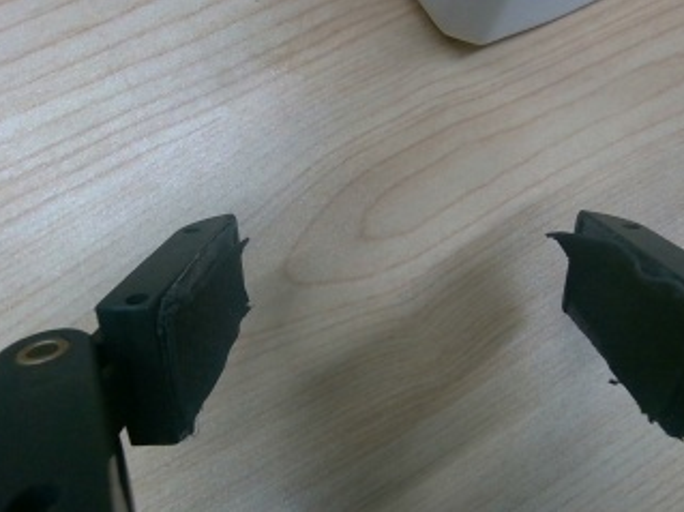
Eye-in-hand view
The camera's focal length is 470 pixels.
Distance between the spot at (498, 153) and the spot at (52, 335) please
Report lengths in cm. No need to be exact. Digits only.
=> 10
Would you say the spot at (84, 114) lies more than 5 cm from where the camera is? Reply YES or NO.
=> YES
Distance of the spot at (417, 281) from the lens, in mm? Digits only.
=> 117
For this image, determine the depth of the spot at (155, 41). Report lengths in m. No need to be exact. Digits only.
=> 0.12
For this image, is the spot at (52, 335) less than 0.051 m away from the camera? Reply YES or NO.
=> NO
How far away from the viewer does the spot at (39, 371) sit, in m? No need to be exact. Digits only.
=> 0.06
